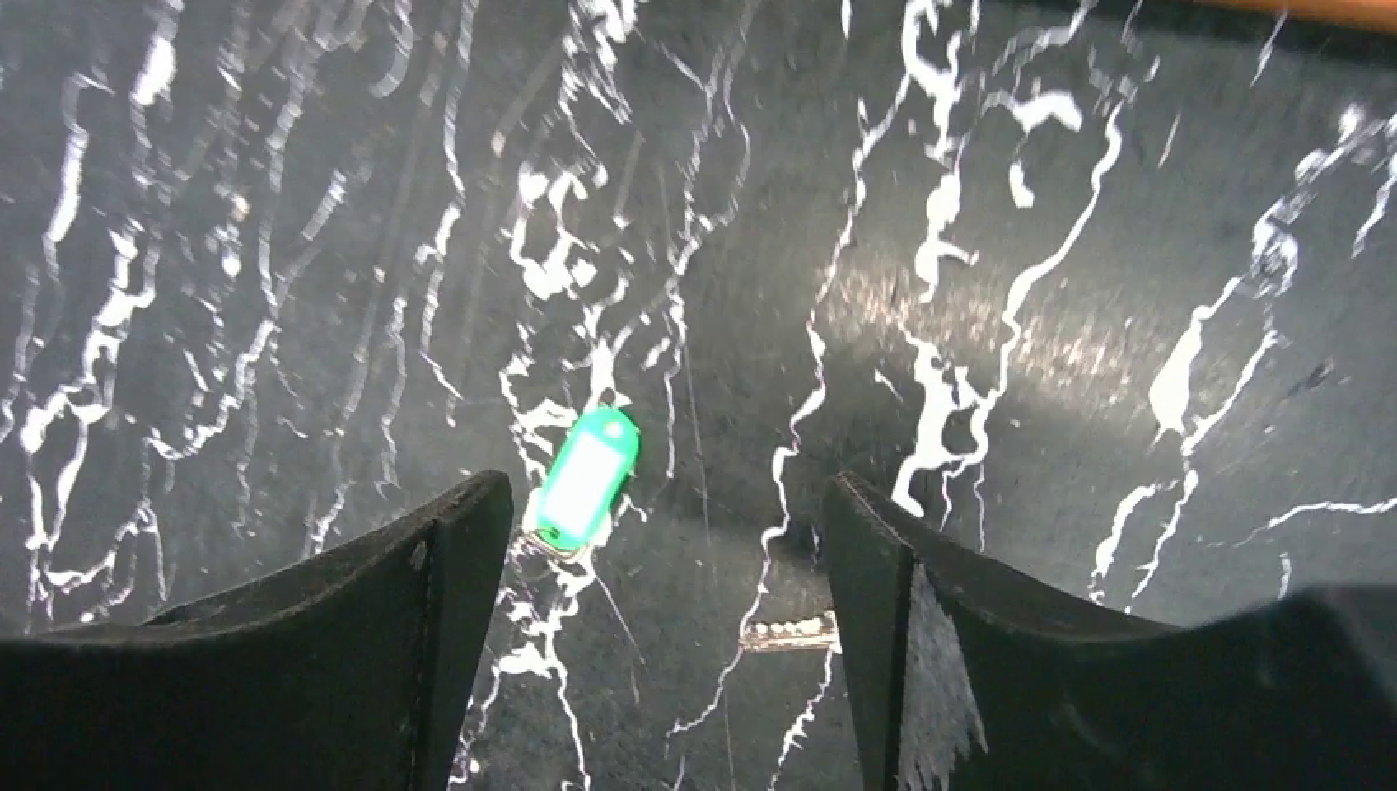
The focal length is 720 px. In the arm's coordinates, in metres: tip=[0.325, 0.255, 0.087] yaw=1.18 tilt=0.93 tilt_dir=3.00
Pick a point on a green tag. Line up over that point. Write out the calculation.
Green tag: at (593, 462)
Where the gripper would land: (744, 464)
Offset right in the picture ≈ -0.048 m
Offset up in the picture ≈ 0.000 m
Picture right, in the arm's axes = (cos(yaw), sin(yaw)) = (cos(1.18), sin(1.18)) = (0.381, 0.925)
Picture up, in the arm's axes = (-sin(yaw), cos(yaw)) = (-0.925, 0.381)
Move = offset right × picture right + offset up × picture up = -0.048 × (0.381, 0.925) + 0.000 × (-0.925, 0.381) = (-0.018, -0.044) m
Target = tip + move = (0.325, 0.255) + (-0.018, -0.044) = (0.307, 0.211) m
Distance to move = √((-0.018)² + (-0.044)²) = 0.048 m
Lined up already (within 0.02 m)? 0.048 ≥ 0.02, so no
